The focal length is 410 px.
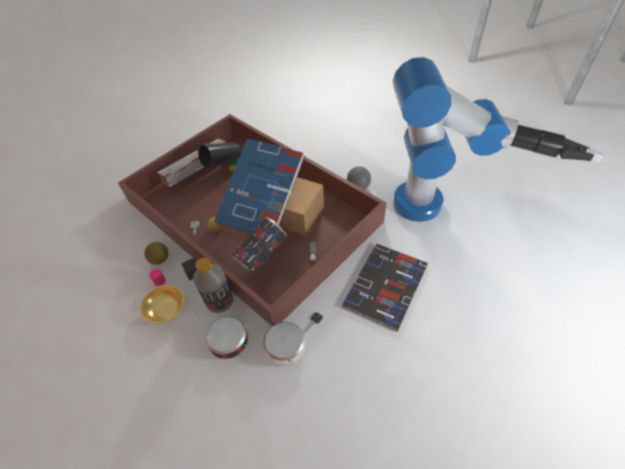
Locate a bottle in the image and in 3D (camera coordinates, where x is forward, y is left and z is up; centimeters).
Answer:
(213, 286), at (85.4, 20.5, -10.8)

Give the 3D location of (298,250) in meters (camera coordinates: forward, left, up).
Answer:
(1.029, 0.035, -0.040)

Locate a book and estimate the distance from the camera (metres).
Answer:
[386,286], 0.941 metres

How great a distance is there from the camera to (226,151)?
3.788 ft

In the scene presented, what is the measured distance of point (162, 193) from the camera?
1.18m

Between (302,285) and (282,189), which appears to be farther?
(282,189)

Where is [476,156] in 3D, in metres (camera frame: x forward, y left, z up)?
(1.216, -0.483, 0.229)

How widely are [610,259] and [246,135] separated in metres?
1.02

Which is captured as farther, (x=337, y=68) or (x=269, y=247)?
(x=337, y=68)

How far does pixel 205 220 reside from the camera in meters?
1.11

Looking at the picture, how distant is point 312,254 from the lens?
1.01 meters

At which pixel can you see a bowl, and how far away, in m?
(162, 304), 0.950 m

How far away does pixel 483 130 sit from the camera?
98.7 centimetres

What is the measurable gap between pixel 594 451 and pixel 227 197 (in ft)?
2.97

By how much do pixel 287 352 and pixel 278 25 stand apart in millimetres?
1529

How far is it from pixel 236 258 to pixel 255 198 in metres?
0.18

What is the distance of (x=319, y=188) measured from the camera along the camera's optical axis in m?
1.05

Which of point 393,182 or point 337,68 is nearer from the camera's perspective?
point 393,182

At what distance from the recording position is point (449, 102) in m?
0.81

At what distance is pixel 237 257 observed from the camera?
0.91 metres
